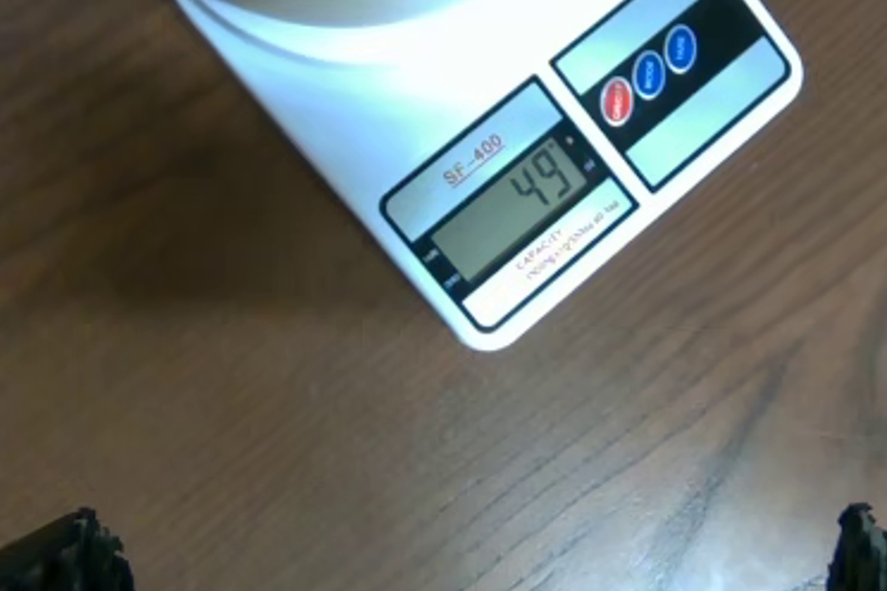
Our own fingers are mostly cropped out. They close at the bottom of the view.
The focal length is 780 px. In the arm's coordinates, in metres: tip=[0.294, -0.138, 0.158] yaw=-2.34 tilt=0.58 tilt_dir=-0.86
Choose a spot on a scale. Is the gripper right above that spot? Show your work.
Scale: pixel (511, 125)
Where the gripper would land: (448, 457)
Error right in the picture: about 0.018 m
Error up in the picture: about 0.108 m
Picture right, in the arm's axes = (cos(yaw), sin(yaw)) = (cos(-2.34), sin(-2.34)) = (-0.696, -0.718)
Picture up, in the arm's axes = (-sin(yaw), cos(yaw)) = (0.718, -0.696)
Move = error right * picture right + error up * picture up = 0.018 * (-0.696, -0.718) + 0.108 * (0.718, -0.696) = (0.065, -0.088) m
Goal = tip + move = (0.294, -0.138) + (0.065, -0.088) = (0.359, -0.226) m
Length of the move = sqrt(0.065^2 + (-0.088)^2) = 0.109 m
Lined up (within 0.02 m)? 0.109 >= 0.02, so no
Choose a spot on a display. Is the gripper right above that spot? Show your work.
Display: pixel (537, 187)
Where the gripper would land: (448, 457)
Error right in the picture: about 0.028 m
Error up in the picture: about 0.088 m
Picture right, in the arm's axes = (cos(yaw), sin(yaw)) = (cos(-2.34), sin(-2.34)) = (-0.696, -0.718)
Picture up, in the arm's axes = (-sin(yaw), cos(yaw)) = (0.718, -0.696)
Move = error right * picture right + error up * picture up = 0.028 * (-0.696, -0.718) + 0.088 * (0.718, -0.696) = (0.044, -0.081) m
Goal = tip + move = (0.294, -0.138) + (0.044, -0.081) = (0.338, -0.219) m
Length of the move = sqrt(0.044^2 + (-0.081)^2) = 0.092 m
Lined up (within 0.02 m)? 0.092 >= 0.02, so no
